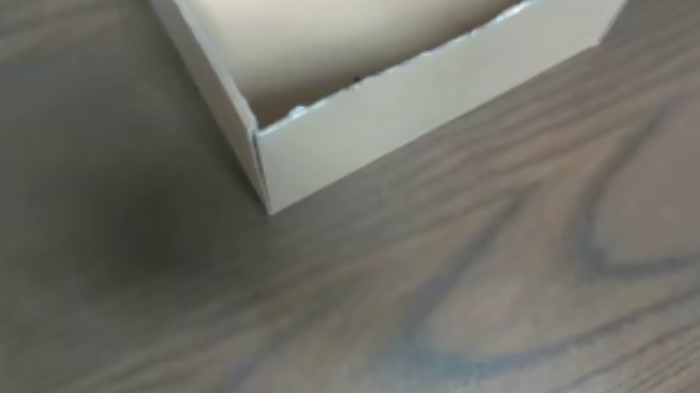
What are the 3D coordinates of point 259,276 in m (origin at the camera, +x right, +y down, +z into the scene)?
(-0.041, 0.036, 0.343)

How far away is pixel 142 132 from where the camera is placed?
0.364m

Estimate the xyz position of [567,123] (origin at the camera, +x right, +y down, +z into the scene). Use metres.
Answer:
(0.107, -0.036, 0.371)

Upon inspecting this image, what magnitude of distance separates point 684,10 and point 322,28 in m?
0.191

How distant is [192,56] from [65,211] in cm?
9.7

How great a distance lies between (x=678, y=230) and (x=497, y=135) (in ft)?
0.313

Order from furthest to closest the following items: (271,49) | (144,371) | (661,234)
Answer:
(271,49), (661,234), (144,371)

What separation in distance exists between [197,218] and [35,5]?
14.6 cm

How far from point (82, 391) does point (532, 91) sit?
25.4 cm

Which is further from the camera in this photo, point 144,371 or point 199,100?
point 199,100

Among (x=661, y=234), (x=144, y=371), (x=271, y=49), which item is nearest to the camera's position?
(x=144, y=371)

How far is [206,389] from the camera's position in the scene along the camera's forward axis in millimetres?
327

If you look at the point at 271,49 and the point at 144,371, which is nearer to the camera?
the point at 144,371

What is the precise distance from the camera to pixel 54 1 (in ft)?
1.268

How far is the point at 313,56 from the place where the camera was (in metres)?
0.379

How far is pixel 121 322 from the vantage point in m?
0.335

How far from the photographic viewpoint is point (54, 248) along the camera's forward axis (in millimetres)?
345

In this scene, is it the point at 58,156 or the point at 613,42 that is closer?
the point at 58,156

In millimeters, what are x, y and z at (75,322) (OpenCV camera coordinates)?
(-123, 56, 335)

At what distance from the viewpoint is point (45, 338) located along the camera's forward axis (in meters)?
0.332

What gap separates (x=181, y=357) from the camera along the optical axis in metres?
0.331

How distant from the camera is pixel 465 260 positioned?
34.8 centimetres
